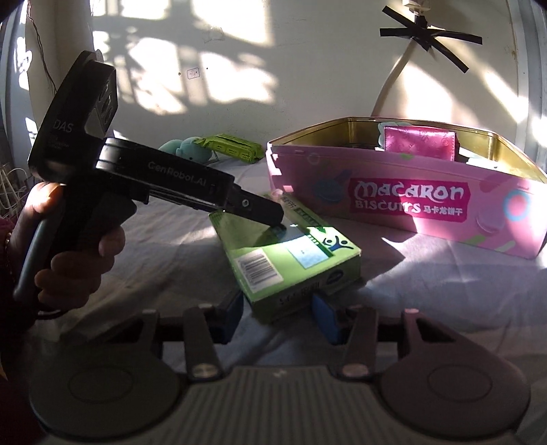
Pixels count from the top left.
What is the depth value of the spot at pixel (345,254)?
15.6cm

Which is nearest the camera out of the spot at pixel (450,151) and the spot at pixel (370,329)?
The spot at pixel (370,329)

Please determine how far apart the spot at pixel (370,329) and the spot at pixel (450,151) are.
27.5cm

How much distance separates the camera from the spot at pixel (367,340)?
7.1cm

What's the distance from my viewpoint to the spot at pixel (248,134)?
53.5cm

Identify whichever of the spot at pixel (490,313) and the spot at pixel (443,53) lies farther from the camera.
The spot at pixel (443,53)

